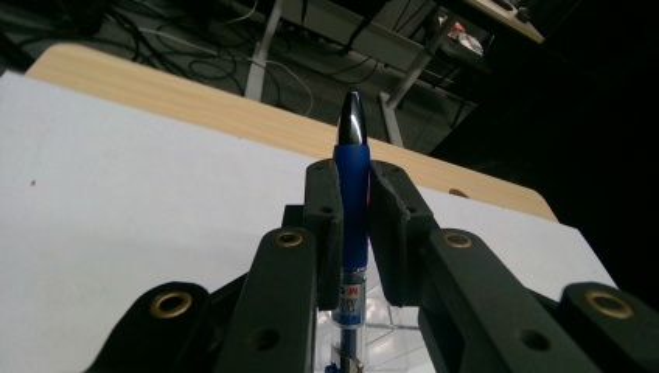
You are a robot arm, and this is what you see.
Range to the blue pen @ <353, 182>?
4.1 in

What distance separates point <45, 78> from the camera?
12.8 in

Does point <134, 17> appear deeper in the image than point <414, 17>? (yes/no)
No

